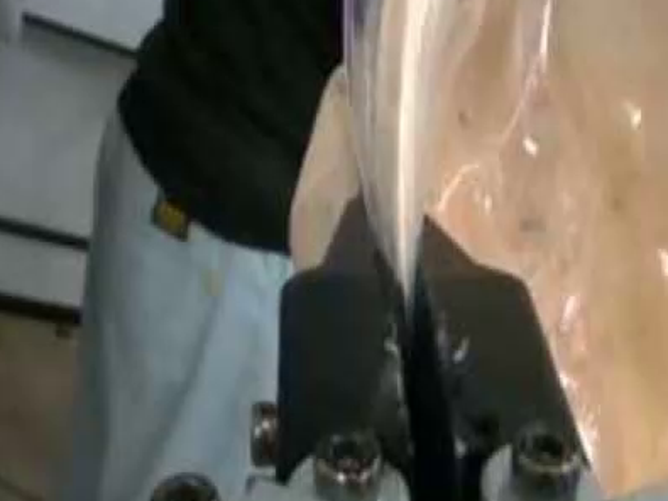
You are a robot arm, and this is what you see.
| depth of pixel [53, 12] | 2407 mm |
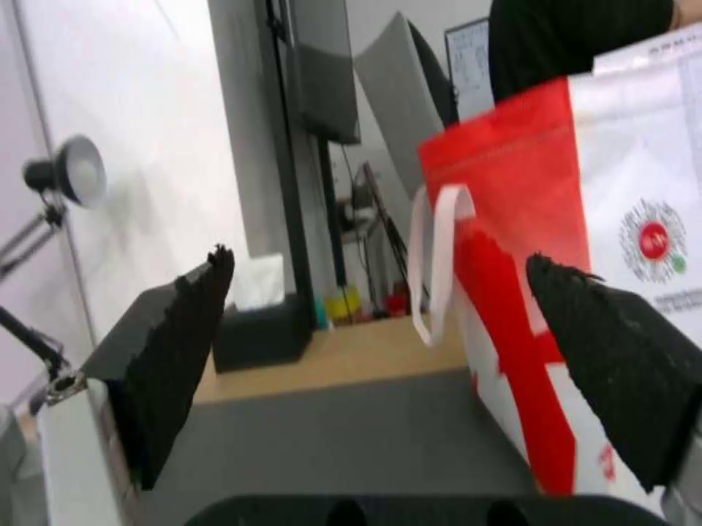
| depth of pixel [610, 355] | 90 mm |
